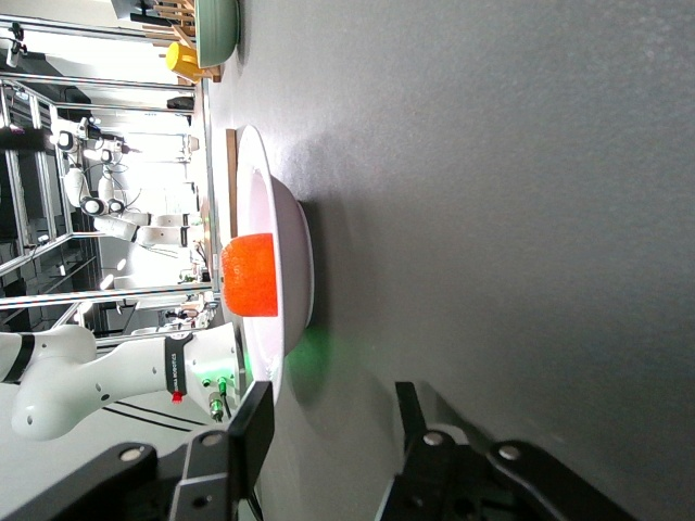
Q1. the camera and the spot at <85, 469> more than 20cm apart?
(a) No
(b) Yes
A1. (a)

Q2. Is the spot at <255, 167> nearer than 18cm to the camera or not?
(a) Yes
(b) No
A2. (b)

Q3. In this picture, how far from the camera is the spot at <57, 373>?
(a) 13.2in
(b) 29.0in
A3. (b)

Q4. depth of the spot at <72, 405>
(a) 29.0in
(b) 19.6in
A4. (a)

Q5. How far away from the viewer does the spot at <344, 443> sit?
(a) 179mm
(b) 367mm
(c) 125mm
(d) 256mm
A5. (d)

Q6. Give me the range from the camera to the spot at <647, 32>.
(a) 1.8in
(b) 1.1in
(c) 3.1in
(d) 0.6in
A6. (c)

